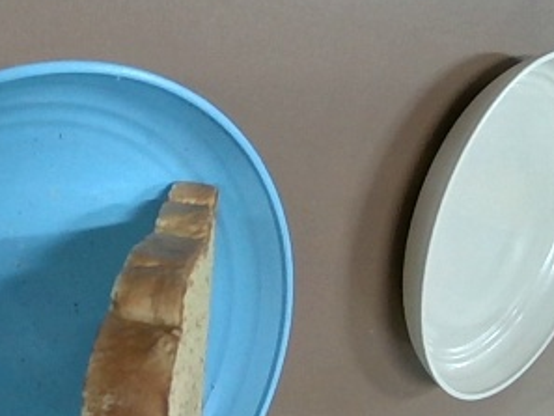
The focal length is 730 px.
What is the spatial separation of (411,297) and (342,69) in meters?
0.130

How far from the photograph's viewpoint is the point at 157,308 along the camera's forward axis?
146 mm

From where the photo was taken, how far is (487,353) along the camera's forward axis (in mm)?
467

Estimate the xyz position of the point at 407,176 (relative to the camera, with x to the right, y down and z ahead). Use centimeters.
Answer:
(6.3, -1.5, 37.2)

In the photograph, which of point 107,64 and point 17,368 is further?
point 17,368

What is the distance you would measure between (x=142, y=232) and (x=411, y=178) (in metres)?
0.168

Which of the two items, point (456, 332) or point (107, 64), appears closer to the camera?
point (107, 64)

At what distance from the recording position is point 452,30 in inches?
14.37

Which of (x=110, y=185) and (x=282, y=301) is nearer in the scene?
(x=110, y=185)

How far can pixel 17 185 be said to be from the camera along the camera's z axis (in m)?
0.212

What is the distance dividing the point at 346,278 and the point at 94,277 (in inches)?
5.88

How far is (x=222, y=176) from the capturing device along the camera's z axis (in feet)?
0.857

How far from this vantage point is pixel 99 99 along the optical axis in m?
0.220

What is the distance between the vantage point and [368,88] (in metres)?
0.331

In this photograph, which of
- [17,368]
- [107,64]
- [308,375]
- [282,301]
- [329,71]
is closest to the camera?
[107,64]

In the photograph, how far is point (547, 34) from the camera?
1.423 ft

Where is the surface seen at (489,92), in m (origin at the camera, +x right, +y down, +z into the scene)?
(0.104, -0.057, 0.380)

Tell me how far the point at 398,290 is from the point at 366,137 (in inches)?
3.82

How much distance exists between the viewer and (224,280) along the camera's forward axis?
28.1 centimetres

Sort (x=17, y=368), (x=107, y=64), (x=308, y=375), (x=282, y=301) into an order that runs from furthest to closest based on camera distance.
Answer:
(x=308, y=375) > (x=282, y=301) > (x=17, y=368) > (x=107, y=64)

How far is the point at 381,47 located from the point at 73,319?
181 millimetres

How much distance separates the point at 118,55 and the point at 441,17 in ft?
0.596

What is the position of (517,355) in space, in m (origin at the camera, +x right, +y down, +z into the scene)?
(0.150, 0.094, 0.481)
